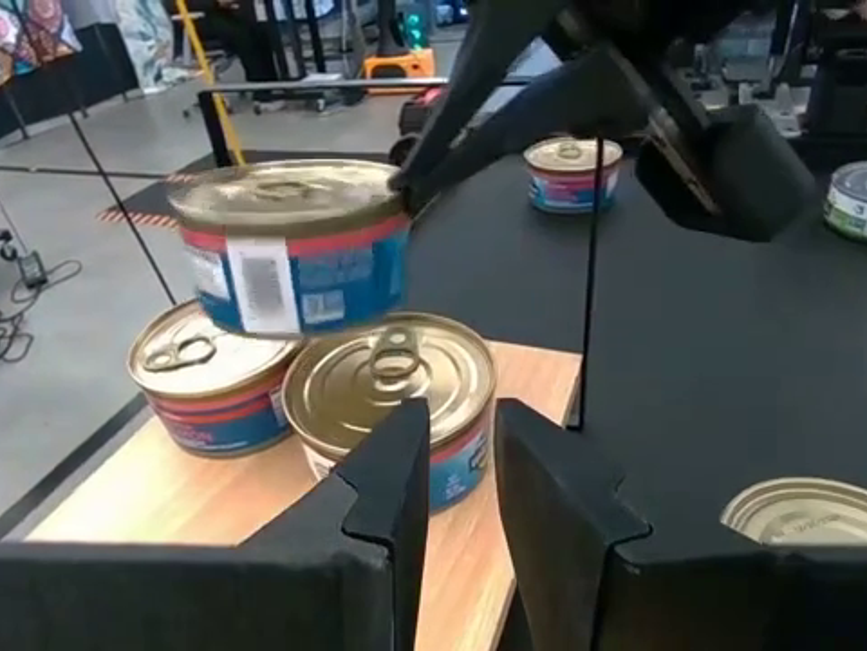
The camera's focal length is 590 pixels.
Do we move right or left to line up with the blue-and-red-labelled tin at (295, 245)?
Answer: left
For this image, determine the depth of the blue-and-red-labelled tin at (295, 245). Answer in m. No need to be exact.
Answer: 0.18 m
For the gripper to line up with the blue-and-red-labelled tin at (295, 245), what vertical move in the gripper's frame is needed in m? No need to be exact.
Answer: up by 0.02 m
